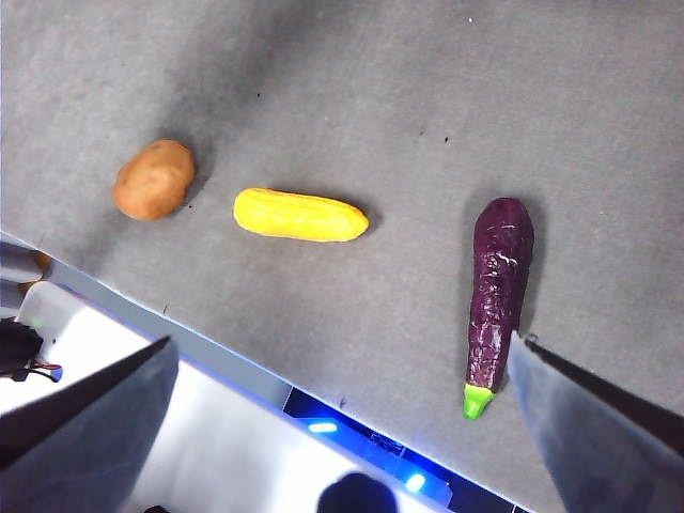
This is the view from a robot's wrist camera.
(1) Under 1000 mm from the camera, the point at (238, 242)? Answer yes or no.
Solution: Yes
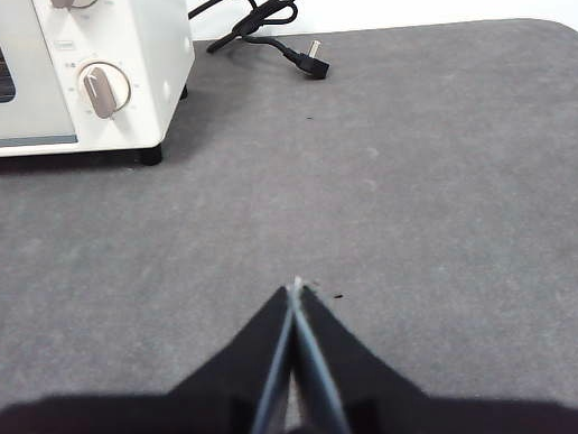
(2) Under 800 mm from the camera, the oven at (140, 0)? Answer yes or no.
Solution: Yes
